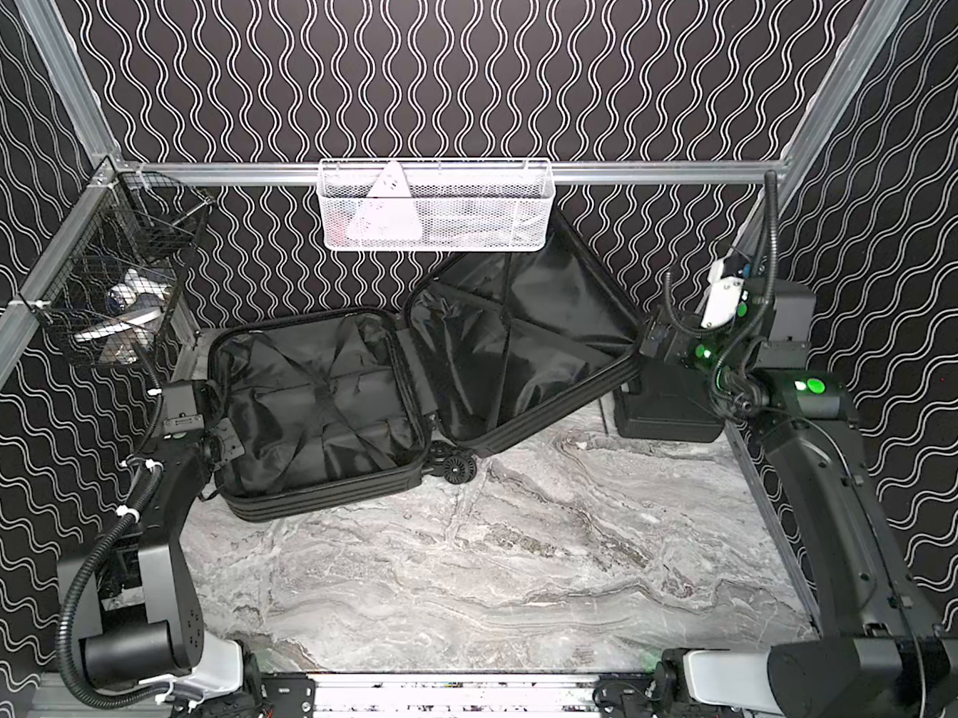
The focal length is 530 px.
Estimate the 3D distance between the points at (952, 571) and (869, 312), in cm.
35.9
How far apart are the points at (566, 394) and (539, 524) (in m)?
0.260
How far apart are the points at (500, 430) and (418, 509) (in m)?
0.224
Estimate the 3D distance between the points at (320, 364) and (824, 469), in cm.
89.9
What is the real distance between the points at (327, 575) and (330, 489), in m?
0.143
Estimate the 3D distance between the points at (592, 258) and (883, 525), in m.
0.557
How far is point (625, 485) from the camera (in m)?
0.987
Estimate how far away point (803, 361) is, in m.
0.539
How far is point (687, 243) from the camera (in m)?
1.087
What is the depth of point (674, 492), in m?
0.971
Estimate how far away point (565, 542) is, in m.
0.914
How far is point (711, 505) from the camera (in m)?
0.958
